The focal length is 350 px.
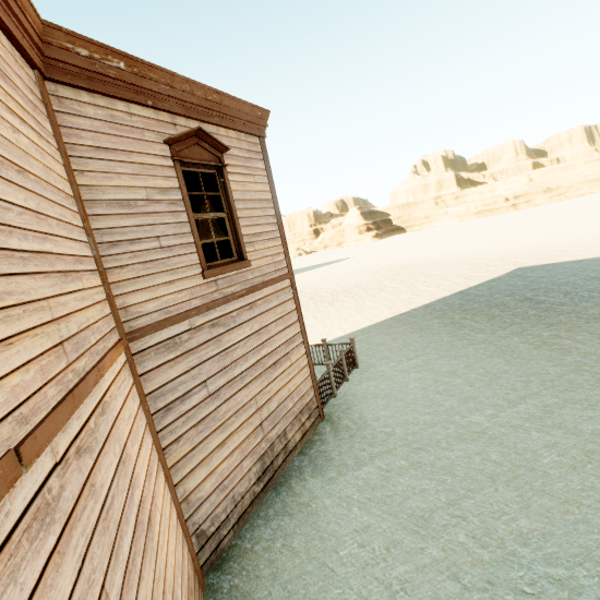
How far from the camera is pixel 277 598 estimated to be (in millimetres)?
4353

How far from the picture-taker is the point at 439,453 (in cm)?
652

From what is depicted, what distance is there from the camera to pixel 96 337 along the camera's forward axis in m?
3.18

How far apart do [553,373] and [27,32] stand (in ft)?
36.0

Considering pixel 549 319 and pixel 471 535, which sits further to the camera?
pixel 549 319

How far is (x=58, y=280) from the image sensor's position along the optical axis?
2.66 meters

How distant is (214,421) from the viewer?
534 centimetres

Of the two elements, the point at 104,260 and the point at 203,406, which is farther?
the point at 203,406

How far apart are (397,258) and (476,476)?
3685 centimetres

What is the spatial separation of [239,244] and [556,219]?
1997 inches

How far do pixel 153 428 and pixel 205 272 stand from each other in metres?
2.40

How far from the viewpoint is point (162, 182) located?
4.99m

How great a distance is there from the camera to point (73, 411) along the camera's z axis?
221 cm

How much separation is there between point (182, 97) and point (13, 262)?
4363 millimetres

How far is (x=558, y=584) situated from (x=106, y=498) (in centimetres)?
493

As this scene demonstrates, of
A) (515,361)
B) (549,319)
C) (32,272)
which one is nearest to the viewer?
(32,272)

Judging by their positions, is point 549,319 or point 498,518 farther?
point 549,319

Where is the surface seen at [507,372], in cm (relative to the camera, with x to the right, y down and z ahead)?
(527, 186, 904)

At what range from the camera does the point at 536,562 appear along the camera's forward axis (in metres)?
4.24

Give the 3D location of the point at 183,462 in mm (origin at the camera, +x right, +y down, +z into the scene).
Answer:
(-1632, 2269, 4738)

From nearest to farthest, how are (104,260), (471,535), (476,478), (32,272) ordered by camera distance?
(32,272) → (104,260) → (471,535) → (476,478)

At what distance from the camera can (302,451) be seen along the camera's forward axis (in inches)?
292

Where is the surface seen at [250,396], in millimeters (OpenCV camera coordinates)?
(-903, 1741, 6180)
